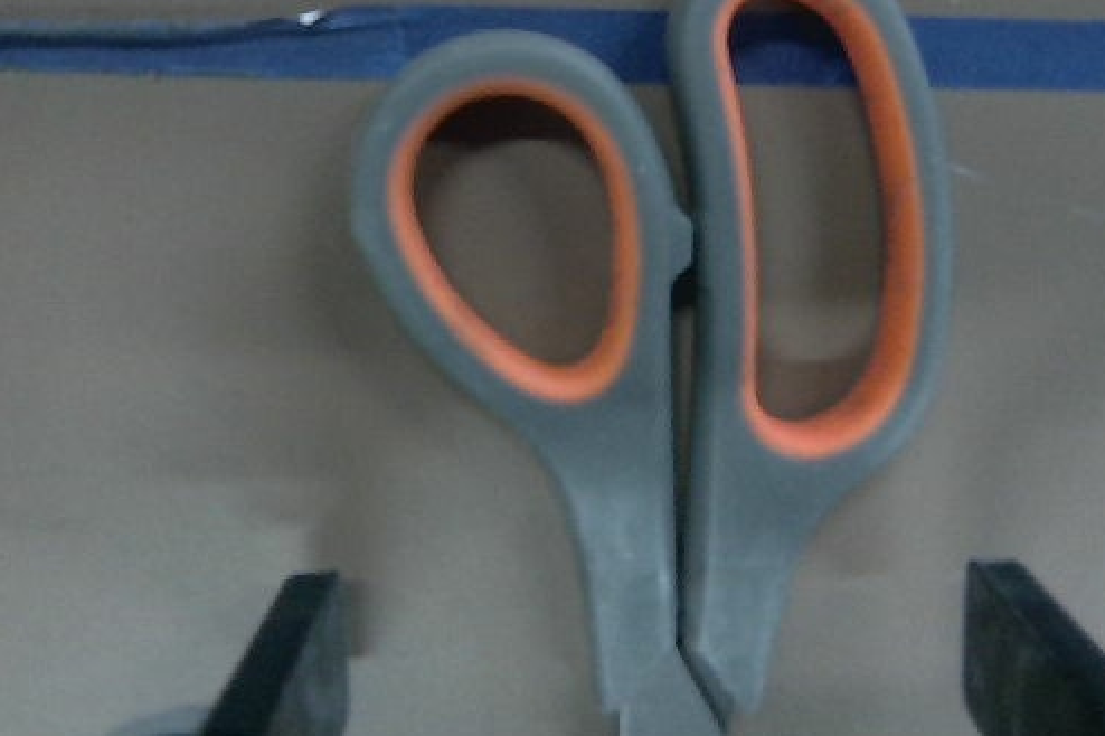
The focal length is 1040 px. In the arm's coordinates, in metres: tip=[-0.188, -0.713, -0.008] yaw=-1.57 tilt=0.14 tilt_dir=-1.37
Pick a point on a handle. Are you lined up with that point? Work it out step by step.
Handle: at (768, 475)
Spot straight below the gripper: (648, 590)
Gap right in the picture ~ 0.013 m
Gap up in the picture ~ 0.024 m
Picture right, in the arm's axes = (cos(yaw), sin(yaw)) = (cos(-1.57), sin(-1.57)) = (0.001, -1.000)
Picture up, in the arm's axes = (-sin(yaw), cos(yaw)) = (1.000, 0.001)
Move = gap right * picture right + gap up * picture up = 0.013 * (0.001, -1.000) + 0.024 * (1.000, 0.001) = (0.024, -0.013) m
Goal = tip + move = (-0.188, -0.713) + (0.024, -0.013) = (-0.164, -0.726) m
Length of the move = sqrt(0.024**2 + (-0.013)**2) = 0.027 m
Lined up (within 0.02 m)? 0.027 >= 0.02, so no
